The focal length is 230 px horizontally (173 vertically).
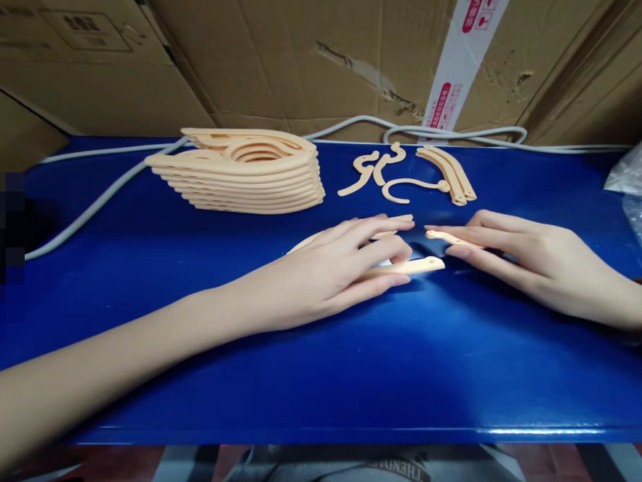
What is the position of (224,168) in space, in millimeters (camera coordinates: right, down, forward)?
(-74, -77, 208)

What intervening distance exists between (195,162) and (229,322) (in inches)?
6.59

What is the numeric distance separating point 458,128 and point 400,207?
195mm

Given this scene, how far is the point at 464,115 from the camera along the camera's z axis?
0.933 feet

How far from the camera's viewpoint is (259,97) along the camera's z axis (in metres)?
0.32

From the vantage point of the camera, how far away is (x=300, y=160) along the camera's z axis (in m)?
0.20

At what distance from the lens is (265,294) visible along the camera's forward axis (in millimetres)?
154

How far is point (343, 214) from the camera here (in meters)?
0.26

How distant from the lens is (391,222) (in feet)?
0.59

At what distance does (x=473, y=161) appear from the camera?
13.80 inches

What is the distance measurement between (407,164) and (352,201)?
0.11 meters

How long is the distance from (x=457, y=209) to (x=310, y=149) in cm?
17.0

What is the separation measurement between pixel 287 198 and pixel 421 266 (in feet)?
0.49

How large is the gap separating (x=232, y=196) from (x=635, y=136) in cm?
52.2

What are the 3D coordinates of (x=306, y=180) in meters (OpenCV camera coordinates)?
(-0.011, -0.072, 0.220)

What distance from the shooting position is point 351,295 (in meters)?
0.16

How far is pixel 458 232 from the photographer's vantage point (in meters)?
0.17

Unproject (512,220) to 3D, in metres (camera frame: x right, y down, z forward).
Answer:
(0.144, -0.021, 0.154)
